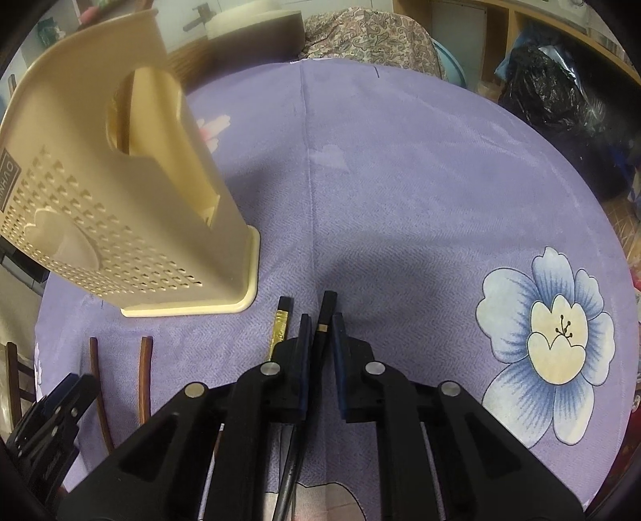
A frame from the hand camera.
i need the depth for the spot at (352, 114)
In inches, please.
8.9in
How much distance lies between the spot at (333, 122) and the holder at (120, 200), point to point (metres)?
0.218m
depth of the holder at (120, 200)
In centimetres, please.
5.6cm
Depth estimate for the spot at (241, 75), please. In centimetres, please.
34.1cm
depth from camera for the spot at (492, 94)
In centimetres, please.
54.3cm
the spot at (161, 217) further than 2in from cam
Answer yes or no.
Yes
